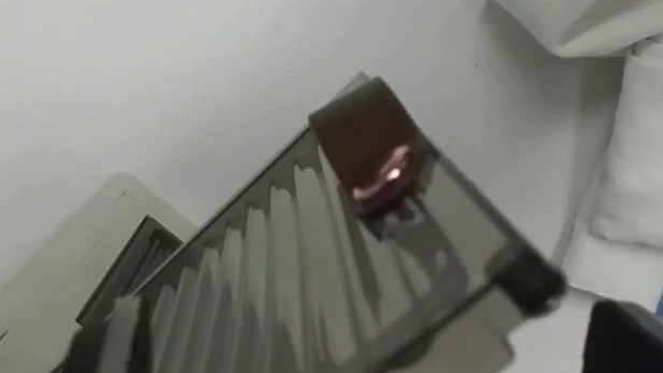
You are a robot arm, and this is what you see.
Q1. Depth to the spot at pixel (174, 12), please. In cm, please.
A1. 60.3 cm.

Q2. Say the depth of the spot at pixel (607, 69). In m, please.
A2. 0.615 m.

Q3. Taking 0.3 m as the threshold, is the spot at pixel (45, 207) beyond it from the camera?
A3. Yes.

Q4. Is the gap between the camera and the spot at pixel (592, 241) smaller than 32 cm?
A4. No.

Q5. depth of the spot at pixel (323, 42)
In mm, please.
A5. 609 mm.

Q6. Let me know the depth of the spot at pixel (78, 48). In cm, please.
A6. 60.8 cm.

